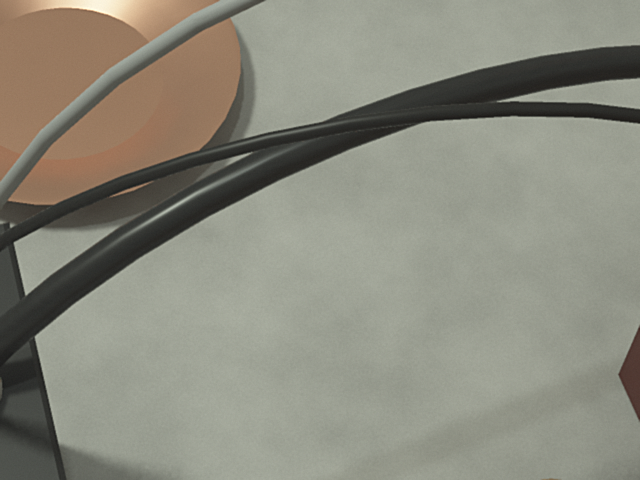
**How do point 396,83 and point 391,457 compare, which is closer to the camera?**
Point 391,457.

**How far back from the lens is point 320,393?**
About 62.0 cm.

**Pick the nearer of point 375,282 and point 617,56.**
Point 617,56.

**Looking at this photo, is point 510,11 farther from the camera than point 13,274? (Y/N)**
Y.

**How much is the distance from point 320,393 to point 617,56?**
About 21.0 cm.

